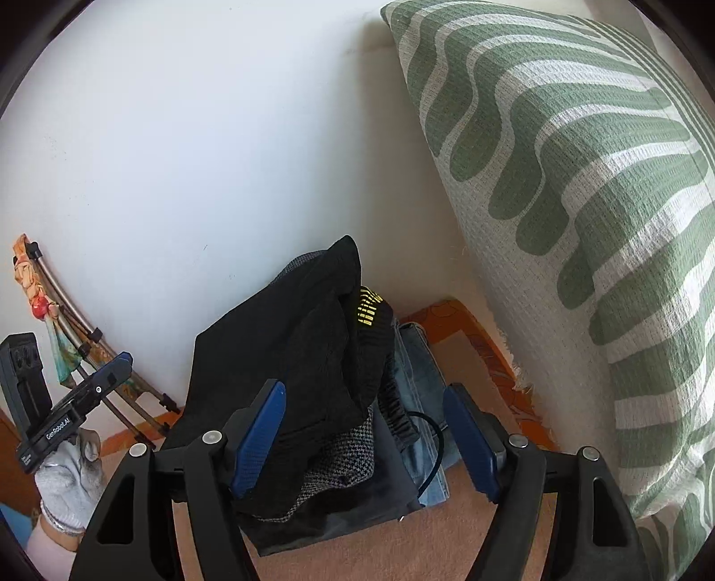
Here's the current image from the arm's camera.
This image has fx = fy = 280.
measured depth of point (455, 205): 23.7 cm
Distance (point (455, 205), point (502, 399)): 19.2 cm
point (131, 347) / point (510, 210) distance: 59.7 cm
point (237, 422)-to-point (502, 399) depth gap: 15.5 cm
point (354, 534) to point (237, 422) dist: 20.4 cm
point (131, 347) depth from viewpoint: 37.9 cm
